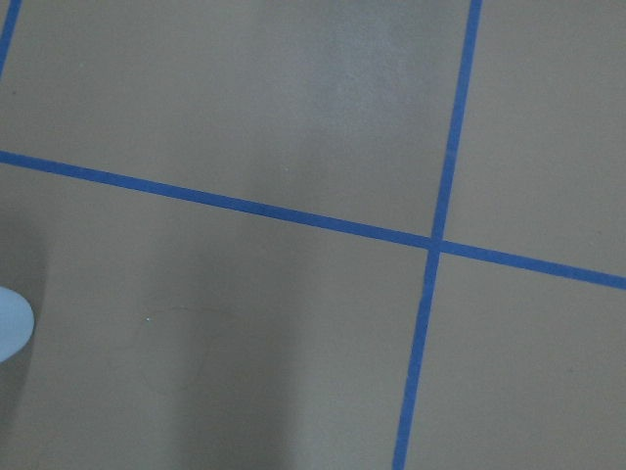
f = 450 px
[INFO] distance from the point at (464, 80) to the point at (385, 372) (centimeters): 26
[INFO] camera depth of the point at (289, 260) (centimeters): 38
[INFO] real distance the point at (251, 241) to the point at (289, 260) (centimeters): 4
[INFO] depth at the point at (477, 300) (centimeters): 38
[INFO] real distance the point at (211, 333) to the point at (272, 447) (centimeters): 11
[INFO] the point at (251, 241) z-depth (centimeters): 38
[INFO] the point at (272, 447) camera depth (centimeters): 37
[INFO] sensor-to-point at (464, 80) distance (centimeters): 39
